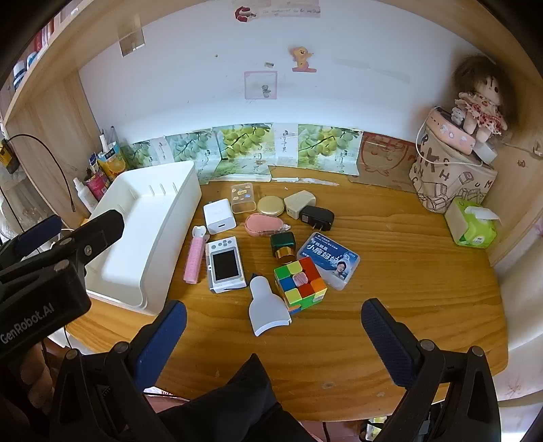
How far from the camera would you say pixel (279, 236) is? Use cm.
Roughly 33.6 cm from the viewpoint.
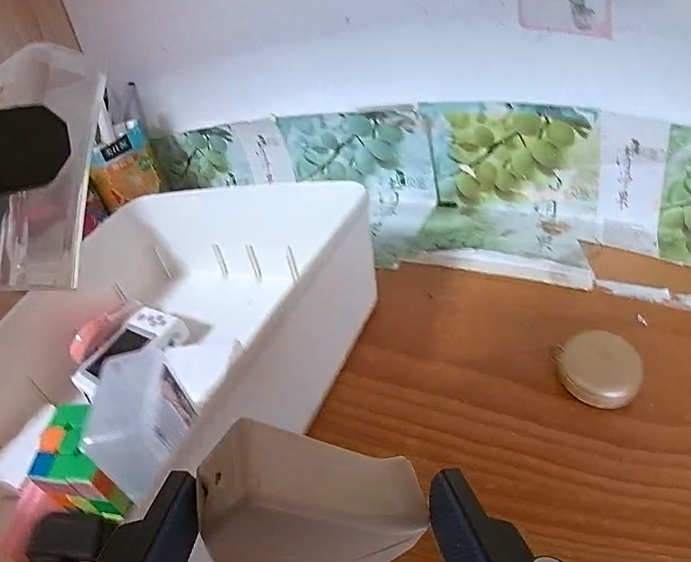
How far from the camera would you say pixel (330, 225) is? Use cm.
Roughly 33.3 cm from the viewpoint.
